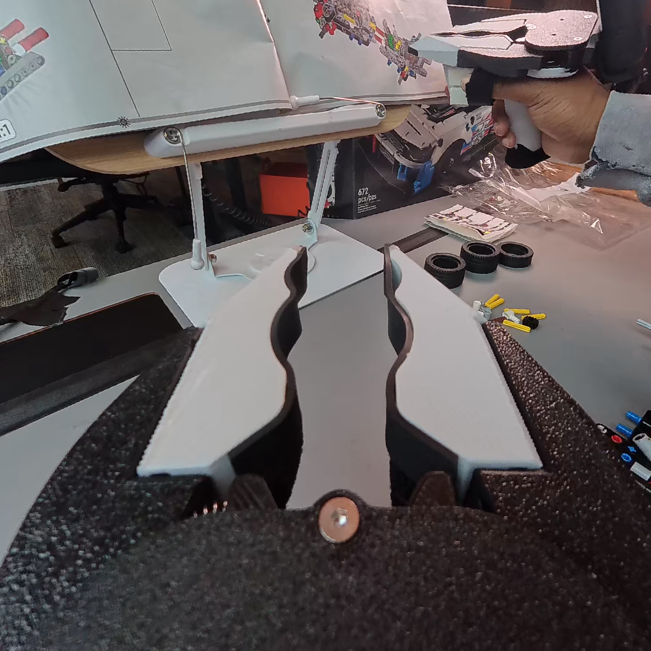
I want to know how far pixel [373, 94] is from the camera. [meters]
around 0.316 meters
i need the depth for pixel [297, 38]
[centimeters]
around 27.0 centimeters
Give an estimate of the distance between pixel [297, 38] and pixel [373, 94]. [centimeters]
around 8.3 centimeters
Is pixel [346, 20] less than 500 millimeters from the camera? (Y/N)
Y
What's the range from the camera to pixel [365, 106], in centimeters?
around 31.1 centimeters
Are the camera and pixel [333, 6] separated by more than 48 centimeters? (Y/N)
N
